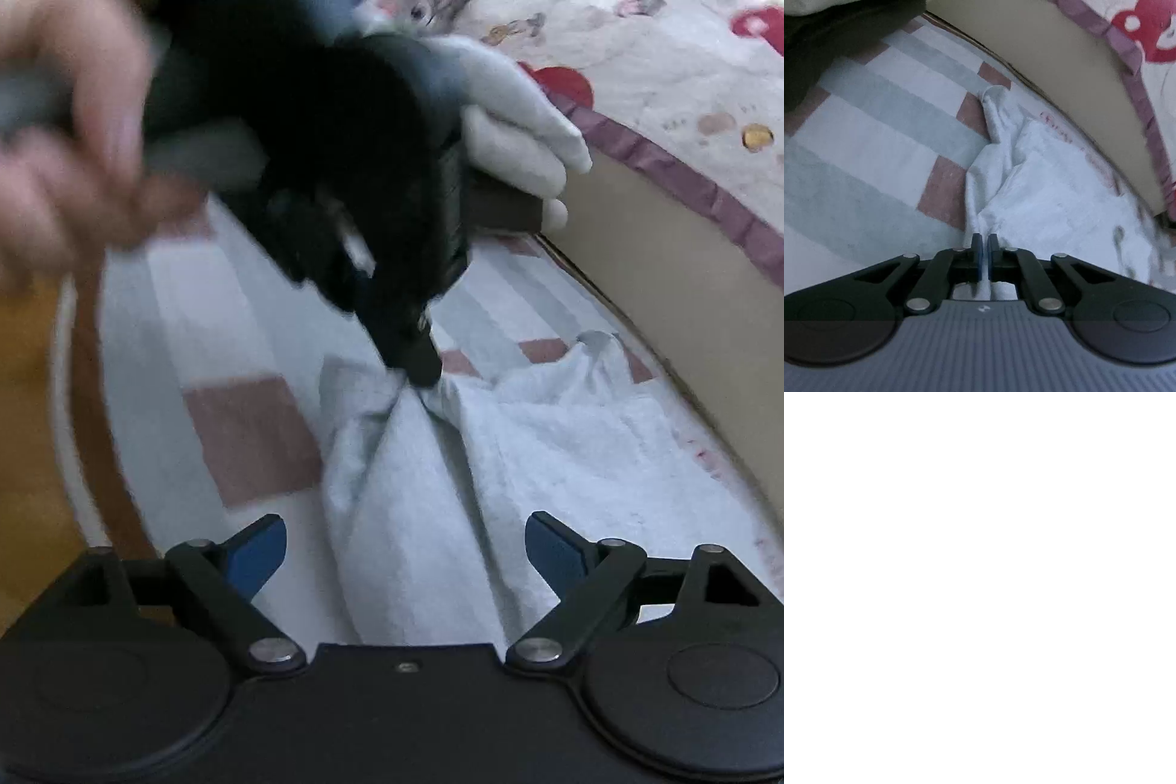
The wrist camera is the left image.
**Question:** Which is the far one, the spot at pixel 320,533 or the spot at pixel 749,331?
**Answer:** the spot at pixel 749,331

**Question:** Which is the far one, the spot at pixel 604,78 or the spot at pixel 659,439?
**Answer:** the spot at pixel 604,78

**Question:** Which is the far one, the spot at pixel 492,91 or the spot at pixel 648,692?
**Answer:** the spot at pixel 492,91

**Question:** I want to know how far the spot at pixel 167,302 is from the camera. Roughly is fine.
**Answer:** 223 mm

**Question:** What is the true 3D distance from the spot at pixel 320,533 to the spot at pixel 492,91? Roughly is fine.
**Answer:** 351 mm

